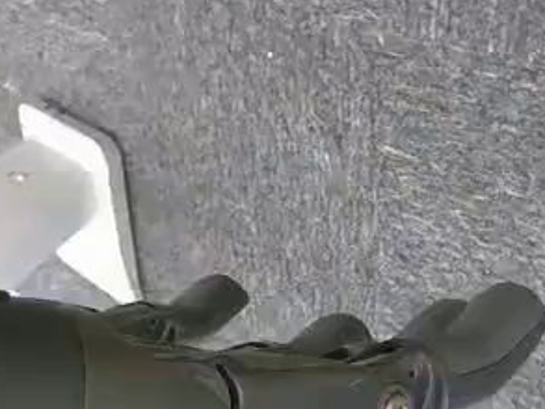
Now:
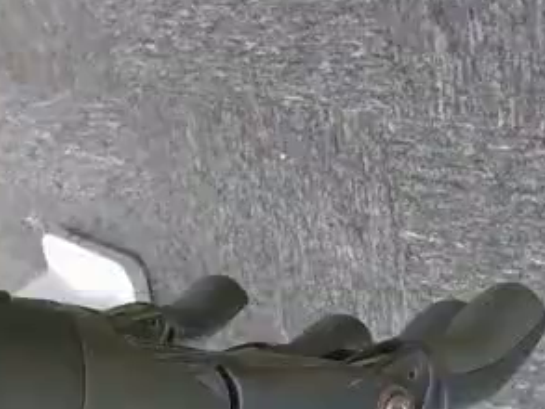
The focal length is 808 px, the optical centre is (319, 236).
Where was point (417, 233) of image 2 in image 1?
[395, 148]
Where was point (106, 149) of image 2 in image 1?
[91, 24]
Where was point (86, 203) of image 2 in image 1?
[66, 76]
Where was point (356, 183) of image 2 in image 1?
[340, 91]
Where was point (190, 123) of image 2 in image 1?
[179, 8]
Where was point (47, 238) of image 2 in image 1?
[24, 107]
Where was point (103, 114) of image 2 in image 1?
out of view
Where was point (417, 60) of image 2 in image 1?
out of view
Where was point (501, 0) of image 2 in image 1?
out of view
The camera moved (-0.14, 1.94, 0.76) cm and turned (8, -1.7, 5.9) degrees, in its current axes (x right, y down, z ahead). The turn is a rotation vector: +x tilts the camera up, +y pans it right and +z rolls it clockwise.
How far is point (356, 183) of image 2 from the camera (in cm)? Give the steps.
In image 1: (340, 91)
Lens distortion: small
With the camera's turn undone = (340, 91) rotated by (-8, 1.7, -5.9) degrees = (354, 202)
Shift in y = 202 - 183 = 19 px
Pixels from centre = 202 - 236 = -34 px
Depth = (focal length × move down - pixels from centre × move ahead) / shift = (808 × 1.94 - (-34) × 0.76) / 19 = (1567.52 - (-25.84)) / 19 = 1593.36 / 19 = 83.9 cm
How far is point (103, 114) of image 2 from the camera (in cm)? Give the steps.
In image 1: out of view, so can't triangulate
Depth by eye ≈ 113.3 cm
